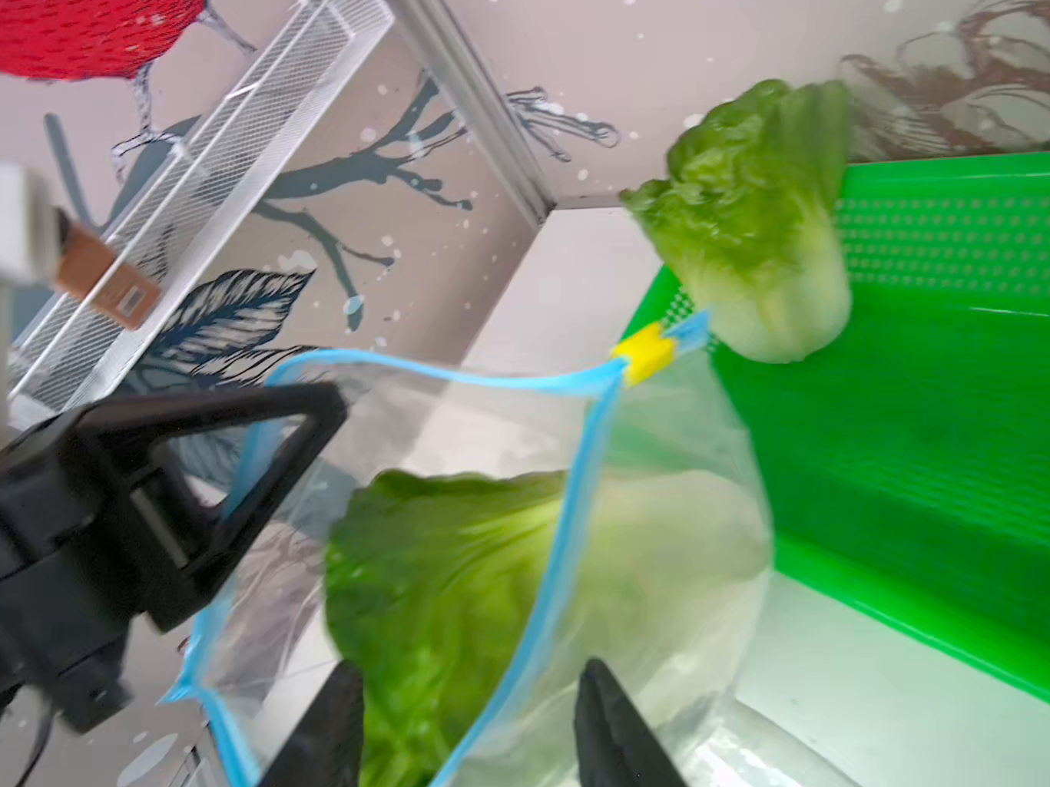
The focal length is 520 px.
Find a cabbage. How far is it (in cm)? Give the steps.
Pixel: (734, 219)
Opposite edges: (710, 111), (849, 311)
Size in the image = sqrt((849 - 710)^2 + (311 - 111)^2) = 244 px
Actual size: about 16.5 cm
Depth = focal length * actual size / size in the image = 520 * 16.5 / 244 = 35.2 cm
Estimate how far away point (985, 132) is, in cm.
41.3
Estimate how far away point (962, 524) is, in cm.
30.9
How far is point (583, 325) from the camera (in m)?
0.584
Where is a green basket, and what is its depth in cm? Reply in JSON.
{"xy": [975, 444], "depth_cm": 32.4}
